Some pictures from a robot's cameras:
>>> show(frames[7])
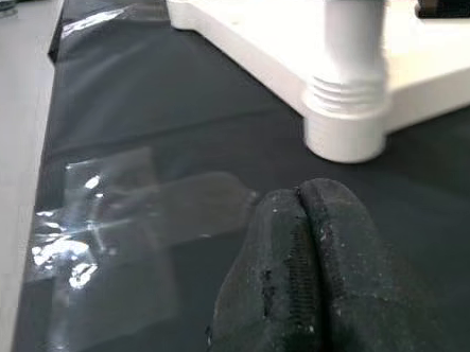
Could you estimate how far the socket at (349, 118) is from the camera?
~234 millimeters
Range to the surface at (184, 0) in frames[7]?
~476 millimeters
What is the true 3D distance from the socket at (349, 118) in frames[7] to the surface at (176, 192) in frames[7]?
~107 millimeters
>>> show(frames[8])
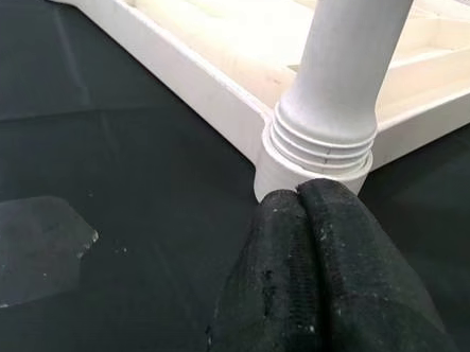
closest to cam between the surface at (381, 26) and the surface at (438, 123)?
the surface at (381, 26)
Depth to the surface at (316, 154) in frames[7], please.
~265 millimeters
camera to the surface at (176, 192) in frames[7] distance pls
~253 millimeters
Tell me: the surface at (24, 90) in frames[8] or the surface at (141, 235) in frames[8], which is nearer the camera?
the surface at (141, 235) in frames[8]
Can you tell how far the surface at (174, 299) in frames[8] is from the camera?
~162 millimeters
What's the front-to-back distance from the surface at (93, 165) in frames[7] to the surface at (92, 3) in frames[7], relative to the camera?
~346 millimeters
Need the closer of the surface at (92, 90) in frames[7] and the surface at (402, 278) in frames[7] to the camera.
the surface at (402, 278) in frames[7]
